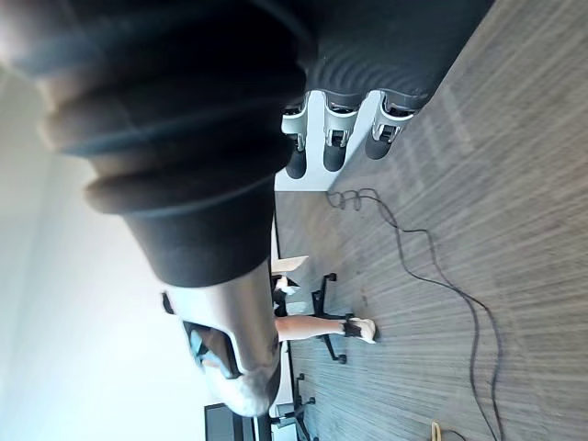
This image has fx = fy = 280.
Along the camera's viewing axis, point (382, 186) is 1.43 meters out.
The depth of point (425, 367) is 1.17 meters.
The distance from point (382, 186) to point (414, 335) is 0.72 meters.
